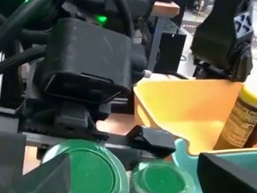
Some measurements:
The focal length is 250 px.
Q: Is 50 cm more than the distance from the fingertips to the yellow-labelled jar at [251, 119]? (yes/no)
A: Yes
